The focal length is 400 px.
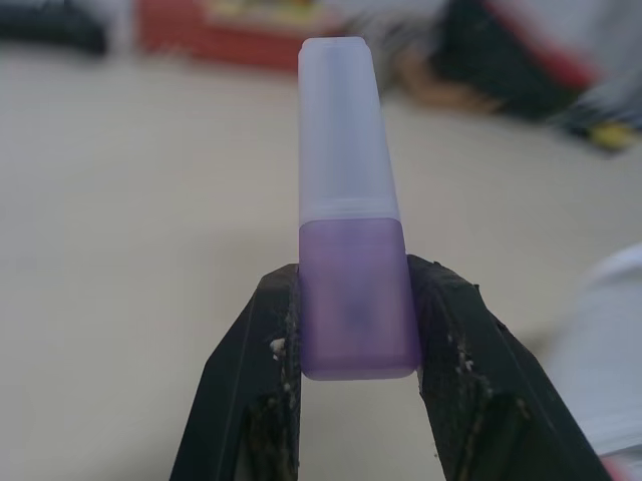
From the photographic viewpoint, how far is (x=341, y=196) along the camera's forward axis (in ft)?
0.329

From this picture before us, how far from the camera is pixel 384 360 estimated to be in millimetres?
80

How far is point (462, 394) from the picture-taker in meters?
0.063

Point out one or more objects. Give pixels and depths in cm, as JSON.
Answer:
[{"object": "lilac highlighter", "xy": [349, 216], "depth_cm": 9.6}]

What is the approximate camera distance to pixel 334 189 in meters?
0.102

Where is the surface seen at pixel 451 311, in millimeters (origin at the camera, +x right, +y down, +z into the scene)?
(23, 12, 70)

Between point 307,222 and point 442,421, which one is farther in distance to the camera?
point 307,222

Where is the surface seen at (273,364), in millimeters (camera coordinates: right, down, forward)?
(-7, 19, 62)

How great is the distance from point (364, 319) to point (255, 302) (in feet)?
0.076

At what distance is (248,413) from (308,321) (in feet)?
0.097

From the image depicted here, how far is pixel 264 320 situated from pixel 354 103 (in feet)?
0.251

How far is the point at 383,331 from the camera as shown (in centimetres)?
8.1

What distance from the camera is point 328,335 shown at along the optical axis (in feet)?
0.271

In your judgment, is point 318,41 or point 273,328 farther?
point 318,41

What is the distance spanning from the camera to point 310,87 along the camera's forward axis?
0.123 m

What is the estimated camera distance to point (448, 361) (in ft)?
0.221

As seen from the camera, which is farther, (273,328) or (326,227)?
(326,227)
